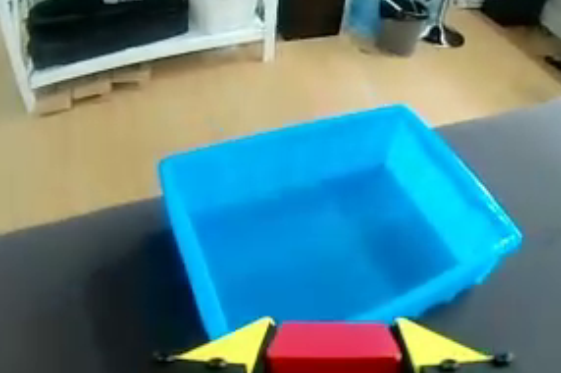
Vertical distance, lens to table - 0.287 m
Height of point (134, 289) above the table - 0.000 m
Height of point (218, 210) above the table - 0.017 m
